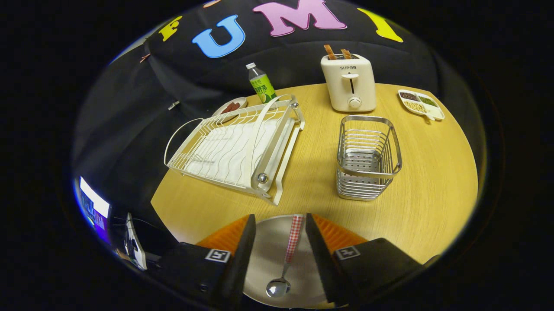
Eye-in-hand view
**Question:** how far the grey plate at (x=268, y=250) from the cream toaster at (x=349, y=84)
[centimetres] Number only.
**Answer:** 40

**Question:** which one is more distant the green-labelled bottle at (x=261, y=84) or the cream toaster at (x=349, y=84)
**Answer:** green-labelled bottle

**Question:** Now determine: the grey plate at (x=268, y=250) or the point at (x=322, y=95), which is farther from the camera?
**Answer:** point at (x=322, y=95)

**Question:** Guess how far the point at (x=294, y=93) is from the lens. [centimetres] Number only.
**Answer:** 51

